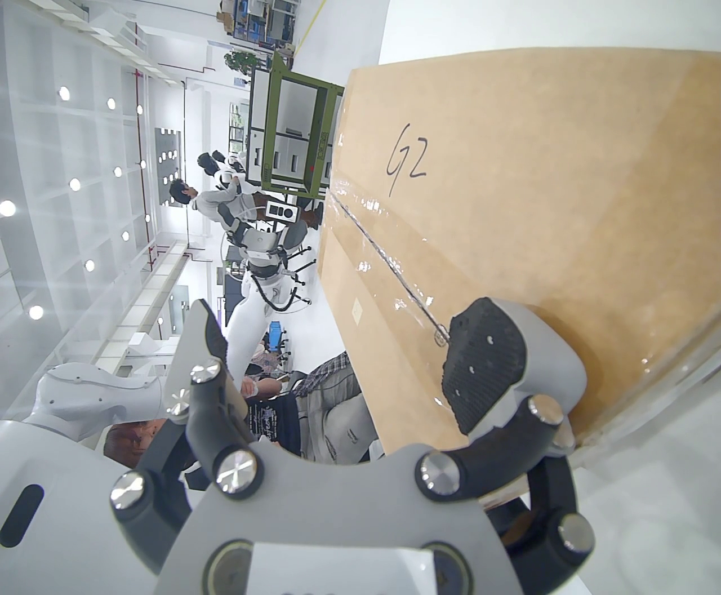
Distance (the surface at (152, 262), the surface at (273, 426)) ... 22.0 feet.
point-to-point distance the surface at (101, 227)–the surface at (351, 23) ... 19.1 feet.
lens-to-surface at (101, 227) distance ... 16.7 feet.
camera-to-surface at (152, 262) distance ... 19.7 feet.
the surface at (162, 210) camera range ... 19.3 feet.
viewer distance to the surface at (332, 365) ... 3.5 feet.
sensor-to-surface at (273, 426) distance ... 3.1 feet.
